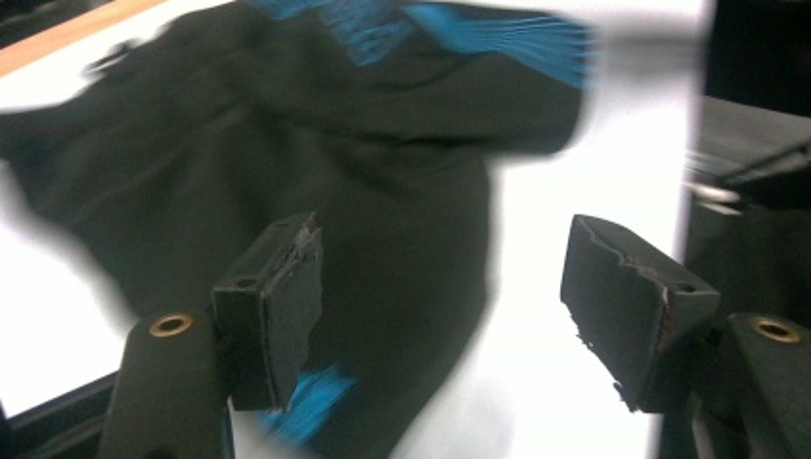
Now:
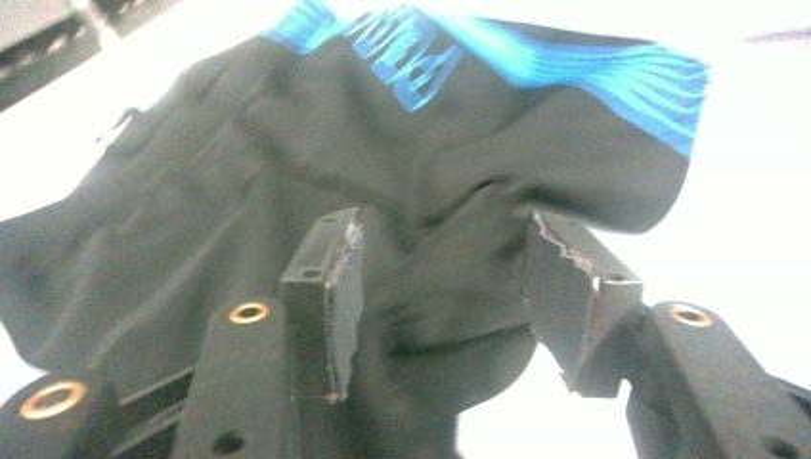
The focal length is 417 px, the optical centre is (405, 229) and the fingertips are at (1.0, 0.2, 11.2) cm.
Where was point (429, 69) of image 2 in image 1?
[380, 35]
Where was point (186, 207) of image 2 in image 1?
[164, 122]
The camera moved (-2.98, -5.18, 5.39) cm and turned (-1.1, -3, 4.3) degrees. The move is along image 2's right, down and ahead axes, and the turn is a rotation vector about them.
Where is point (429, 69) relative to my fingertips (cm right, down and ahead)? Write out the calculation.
Match in image 1: (380, 35)
Lens distortion: small
Corrected for the turn = (380, 35) rotated by (1.1, 3, -4.3) degrees = (387, 27)
Shift in x = 387 − 429 = -42 px
Pixels from centre = 387 − 405 = -18 px
Depth = (focal length × move right − pixels from centre × move ahead) ÷ shift = (417 × (-2.98) − (-18) × 5.39) ÷ (-42) = (-1242.66 − (-97.02)) ÷ (-42) = -1145.64 ÷ (-42) = 27.3 cm
Right of the camera = (x − centre x) × depth ÷ focal length = (429 − 405) × 27.3 ÷ 417 = 1.6 cm
Down from the camera = (y − centre y) × depth ÷ focal length = (69 − 229) × 27.3 ÷ 417 = -10.5 cm
Offset = (right, down, depth) − fingertips = (1.6, -10.5, 27.3) − (1.0, 0.2, 11.2) = (0.6, -10.7, 16.1) cm
Between the fingers? no
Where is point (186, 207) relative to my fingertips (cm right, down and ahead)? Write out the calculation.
Match in image 1: (164, 122)
Lens distortion: small
Corrected for the turn = (164, 122) rotated by (1.1, 3, -4.3) degrees = (184, 134)
Shift in y = 134 − 207 = -73 px
Pixels from centre = 134 − 229 = -95 px
Depth = (focal length × move down − pixels from centre × move ahead) ÷ shift = (417 × (-5.18) − (-95) × 5.39) ÷ (-73) = (-2160.06 − (-512.05)) ÷ (-73) = -1648.01 ÷ (-73) = 22.6 cm
Right of the camera = (x − centre x) × depth ÷ focal length = (186 − 405) × 22.6 ÷ 417 = -11.9 cm
Down from the camera = (y − centre y) × depth ÷ focal length = (207 − 229) × 22.6 ÷ 417 = -1.2 cm
Offset = (right, down, depth) − fingertips = (-11.9, -1.2, 22.6) − (1.0, 0.2, 11.2) = (-12.9, -1.4, 11.4) cm
Between the fingers? no
